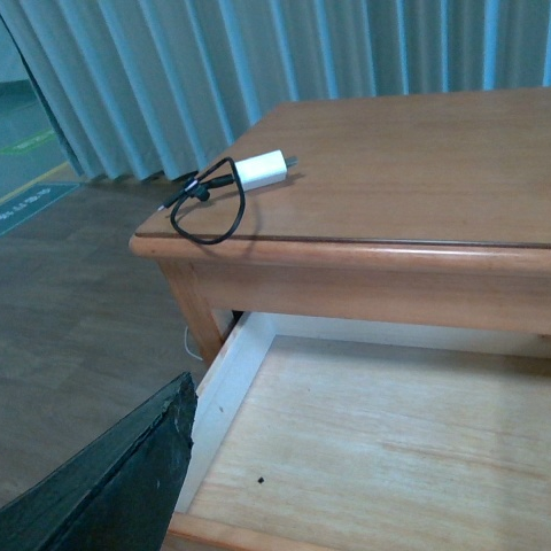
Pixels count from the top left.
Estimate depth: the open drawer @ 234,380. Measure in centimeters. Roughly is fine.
48
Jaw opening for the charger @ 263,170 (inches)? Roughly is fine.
1
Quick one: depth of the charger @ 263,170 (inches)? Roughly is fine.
17
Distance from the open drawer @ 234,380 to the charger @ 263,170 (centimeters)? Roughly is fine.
22
